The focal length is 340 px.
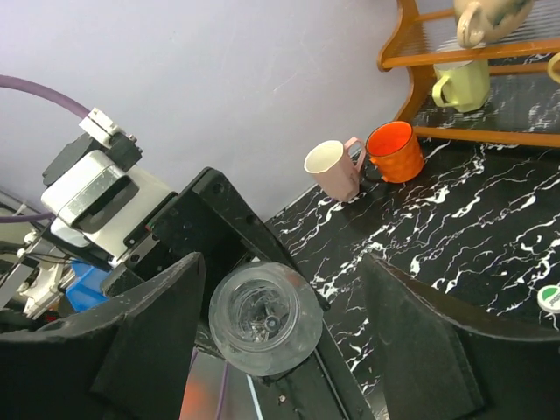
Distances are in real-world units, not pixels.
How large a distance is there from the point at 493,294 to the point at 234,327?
16.33 inches

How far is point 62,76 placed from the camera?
579 mm

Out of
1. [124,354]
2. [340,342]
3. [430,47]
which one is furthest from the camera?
[430,47]

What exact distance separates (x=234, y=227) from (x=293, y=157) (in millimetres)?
590

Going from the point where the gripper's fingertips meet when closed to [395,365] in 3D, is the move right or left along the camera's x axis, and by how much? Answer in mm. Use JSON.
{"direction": "right", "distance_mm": 32}

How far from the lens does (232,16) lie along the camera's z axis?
608mm

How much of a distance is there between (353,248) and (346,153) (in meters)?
0.178

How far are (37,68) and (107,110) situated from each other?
117 millimetres

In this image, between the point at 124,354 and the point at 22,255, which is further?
the point at 22,255

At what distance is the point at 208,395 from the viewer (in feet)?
2.050

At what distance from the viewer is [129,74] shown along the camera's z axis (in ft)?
1.997

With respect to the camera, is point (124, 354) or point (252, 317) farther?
point (252, 317)

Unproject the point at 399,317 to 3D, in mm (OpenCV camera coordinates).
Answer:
(28, 25, 83)

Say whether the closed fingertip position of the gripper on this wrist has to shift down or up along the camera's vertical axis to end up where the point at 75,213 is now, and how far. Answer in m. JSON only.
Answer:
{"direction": "up", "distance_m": 0.020}

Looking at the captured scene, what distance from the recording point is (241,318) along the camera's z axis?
0.195 metres

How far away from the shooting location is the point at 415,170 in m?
0.637

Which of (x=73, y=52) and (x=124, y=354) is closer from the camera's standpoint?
(x=124, y=354)

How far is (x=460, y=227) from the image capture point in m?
0.541

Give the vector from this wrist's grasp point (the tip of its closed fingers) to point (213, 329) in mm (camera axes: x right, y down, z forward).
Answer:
(-38, 46, 44)

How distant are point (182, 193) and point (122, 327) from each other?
6.51 inches

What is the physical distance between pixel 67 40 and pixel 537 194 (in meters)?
0.775

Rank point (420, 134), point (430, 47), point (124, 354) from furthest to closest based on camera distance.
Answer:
point (420, 134), point (430, 47), point (124, 354)

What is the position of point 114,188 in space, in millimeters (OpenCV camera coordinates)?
(-97, -14, 195)

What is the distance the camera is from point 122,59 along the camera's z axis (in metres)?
0.593

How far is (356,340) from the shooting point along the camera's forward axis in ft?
1.741

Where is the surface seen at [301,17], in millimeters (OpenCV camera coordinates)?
(34, -372, 644)

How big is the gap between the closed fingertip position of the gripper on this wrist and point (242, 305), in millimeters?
63
